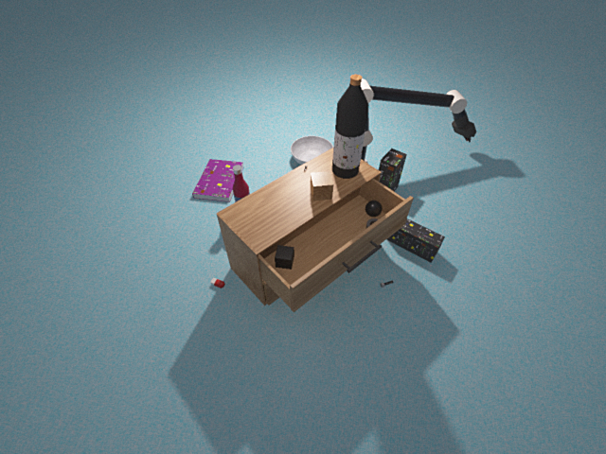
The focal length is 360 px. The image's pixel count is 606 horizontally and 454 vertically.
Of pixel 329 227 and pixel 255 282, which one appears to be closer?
pixel 255 282

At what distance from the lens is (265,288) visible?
1.069 meters

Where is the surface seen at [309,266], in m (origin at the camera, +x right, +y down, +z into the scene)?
(0.019, 0.118, 1.074)

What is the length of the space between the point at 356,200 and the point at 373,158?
462 mm

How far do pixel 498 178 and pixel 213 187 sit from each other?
1.223 m

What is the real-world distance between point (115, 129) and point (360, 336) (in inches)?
61.18

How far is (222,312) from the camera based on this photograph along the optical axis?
113.1 cm

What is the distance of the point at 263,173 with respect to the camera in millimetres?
1571

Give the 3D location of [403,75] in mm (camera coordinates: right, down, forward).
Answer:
(613, -924, 2172)

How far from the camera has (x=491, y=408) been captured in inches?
37.42

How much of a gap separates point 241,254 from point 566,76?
2330 mm

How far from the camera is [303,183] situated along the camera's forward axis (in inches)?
44.04

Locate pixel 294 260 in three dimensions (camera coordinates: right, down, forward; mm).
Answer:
(-27, 102, 1088)

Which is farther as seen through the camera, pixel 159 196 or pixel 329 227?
pixel 159 196

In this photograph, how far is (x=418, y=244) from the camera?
1240 millimetres

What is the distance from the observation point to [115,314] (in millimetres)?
1126

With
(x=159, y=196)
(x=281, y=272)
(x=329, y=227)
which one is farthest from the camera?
(x=159, y=196)

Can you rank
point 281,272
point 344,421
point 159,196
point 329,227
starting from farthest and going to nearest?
point 159,196, point 329,227, point 281,272, point 344,421

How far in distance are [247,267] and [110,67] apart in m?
1.914

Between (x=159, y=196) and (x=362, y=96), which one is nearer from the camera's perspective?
(x=362, y=96)

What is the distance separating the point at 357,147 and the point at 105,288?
36.90 inches

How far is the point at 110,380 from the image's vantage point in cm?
99.4

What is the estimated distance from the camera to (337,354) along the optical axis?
3.427ft
